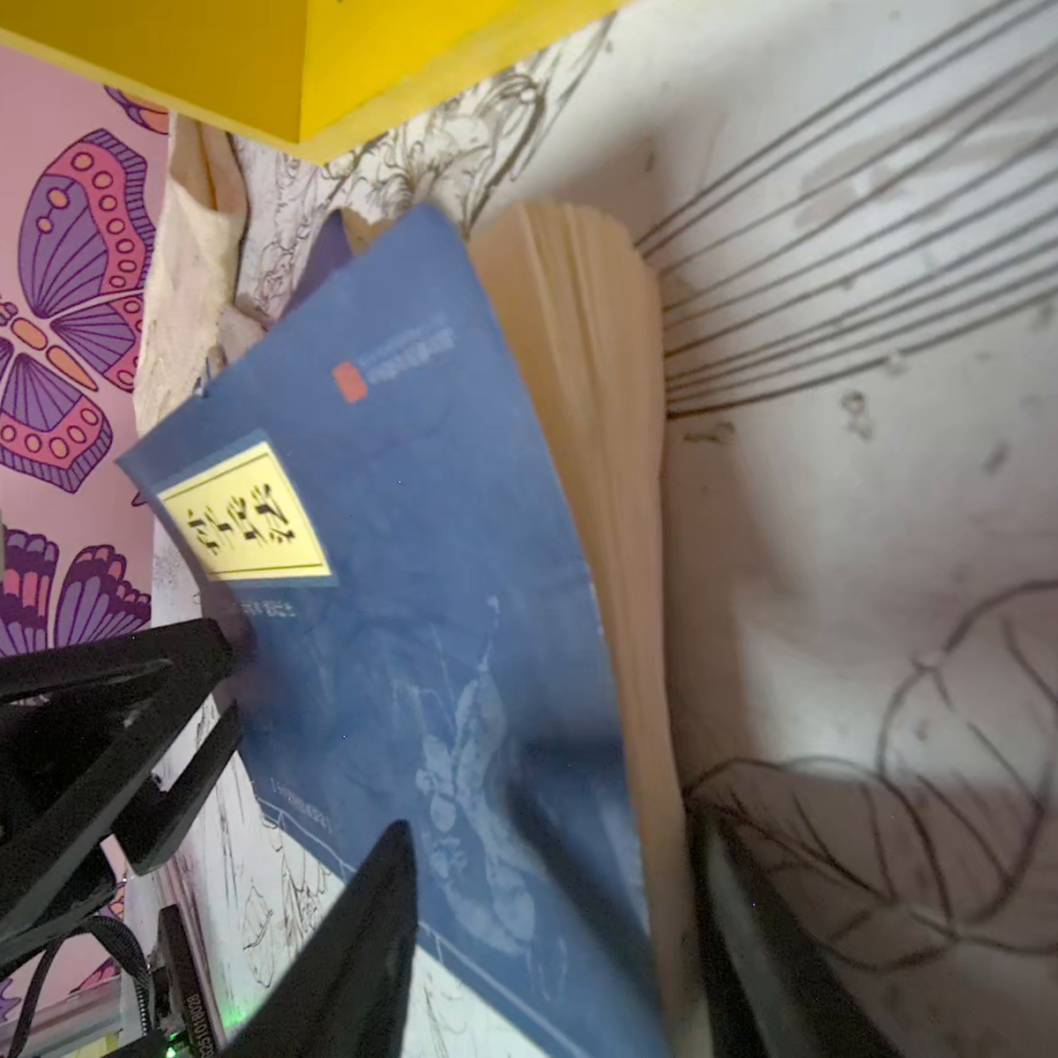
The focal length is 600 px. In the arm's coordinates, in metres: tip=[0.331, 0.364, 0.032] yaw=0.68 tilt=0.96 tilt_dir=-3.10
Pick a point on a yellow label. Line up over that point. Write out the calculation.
Yellow label: at (235, 509)
Where the gripper would land: (549, 853)
Gap right in the picture ≈ -0.093 m
Gap up in the picture ≈ 0.055 m
Picture right, in the arm's axes = (cos(yaw), sin(yaw)) = (cos(0.68), sin(0.68)) = (0.778, 0.629)
Picture up, in the arm's axes = (-sin(yaw), cos(yaw)) = (-0.629, 0.778)
Move = gap right × picture right + gap up × picture up = -0.093 × (0.778, 0.629) + 0.055 × (-0.629, 0.778) = (-0.107, -0.016) m
Target = tip + move = (0.331, 0.364) + (-0.107, -0.016) = (0.224, 0.348) m
Length of the move = √((-0.107)² + (-0.016)²) = 0.108 m
Lined up already (within 0.02 m)? 0.108 ≥ 0.02, so no
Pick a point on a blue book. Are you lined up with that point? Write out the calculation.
Blue book: at (353, 487)
Where the gripper would land: (549, 853)
Gap right in the picture ≈ -0.031 m
Gap up in the picture ≈ 0.056 m
Picture right, in the arm's axes = (cos(yaw), sin(yaw)) = (cos(0.68), sin(0.68)) = (0.778, 0.629)
Picture up, in the arm's axes = (-sin(yaw), cos(yaw)) = (-0.629, 0.778)
Move = gap right × picture right + gap up × picture up = -0.031 × (0.778, 0.629) + 0.056 × (-0.629, 0.778) = (-0.059, 0.024) m
Target = tip + move = (0.331, 0.364) + (-0.059, 0.024) = (0.272, 0.388) m
Length of the move = √((-0.059)² + 0.024²) = 0.064 m
Lined up (within 0.02 m)? 0.064 ≥ 0.02, so no
